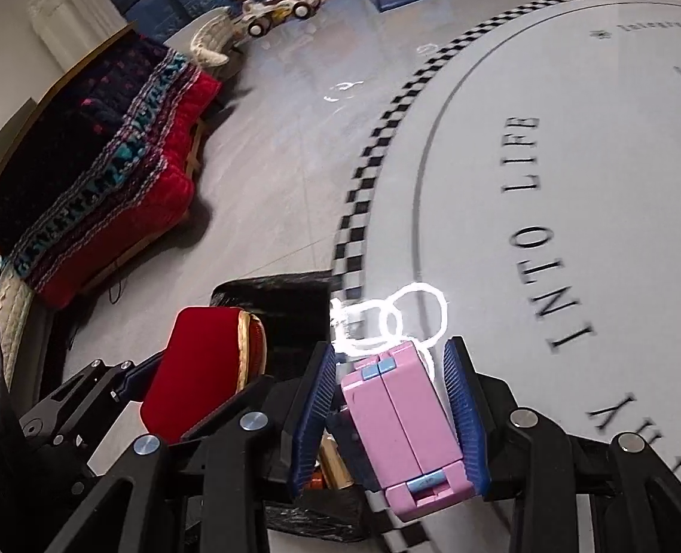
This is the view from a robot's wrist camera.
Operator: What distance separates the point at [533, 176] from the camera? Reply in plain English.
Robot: 8.3 inches or so.
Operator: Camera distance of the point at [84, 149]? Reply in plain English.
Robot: 32.4 inches or so.
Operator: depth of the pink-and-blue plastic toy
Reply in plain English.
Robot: It's about 3.7 inches away.
